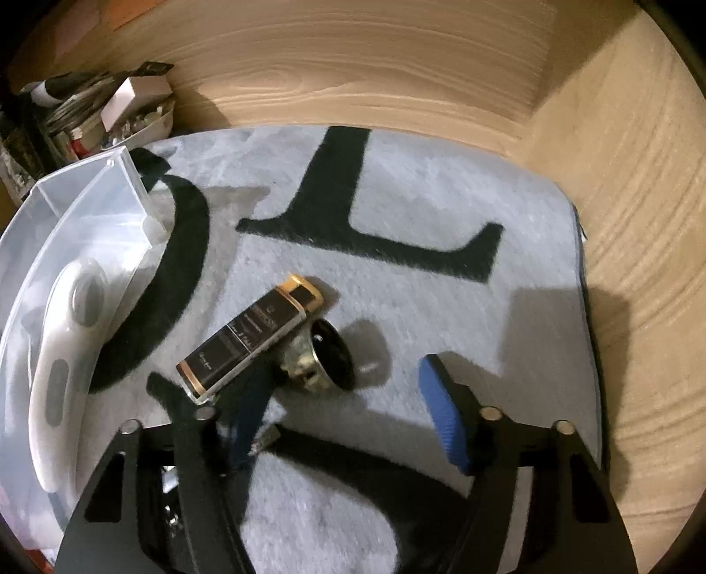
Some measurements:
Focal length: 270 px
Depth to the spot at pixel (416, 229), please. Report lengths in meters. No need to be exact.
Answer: The spot at pixel (416, 229) appears at a camera distance of 0.17 meters.
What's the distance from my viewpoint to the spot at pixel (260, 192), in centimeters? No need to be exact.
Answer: From the lens, the spot at pixel (260, 192) is about 19 centimeters away.
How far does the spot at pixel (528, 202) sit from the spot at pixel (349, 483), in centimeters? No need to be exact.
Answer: The estimated distance from the spot at pixel (528, 202) to the spot at pixel (349, 483) is 21 centimeters.
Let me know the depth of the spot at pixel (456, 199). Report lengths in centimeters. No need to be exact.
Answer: Measured from the camera, the spot at pixel (456, 199) is 18 centimeters away.
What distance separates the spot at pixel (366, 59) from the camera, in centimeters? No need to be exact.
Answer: Along the camera's viewing axis, the spot at pixel (366, 59) is 20 centimeters out.
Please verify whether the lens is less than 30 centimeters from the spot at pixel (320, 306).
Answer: yes
